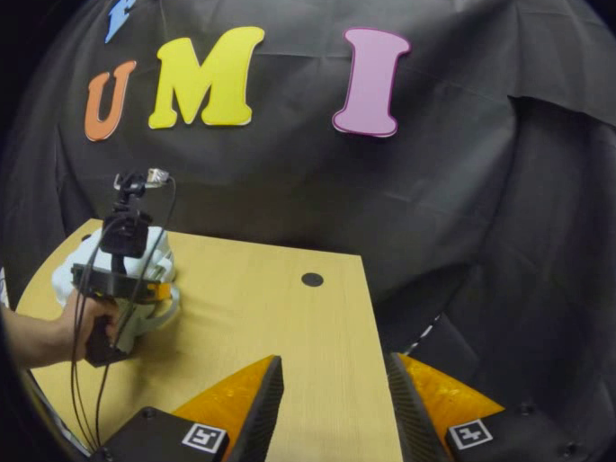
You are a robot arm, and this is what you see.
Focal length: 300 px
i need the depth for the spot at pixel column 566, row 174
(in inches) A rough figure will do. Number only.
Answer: 19
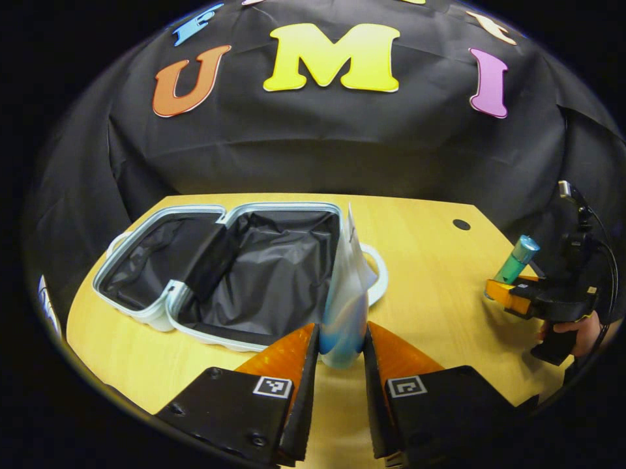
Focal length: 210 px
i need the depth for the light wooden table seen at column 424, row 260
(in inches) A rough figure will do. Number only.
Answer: 14
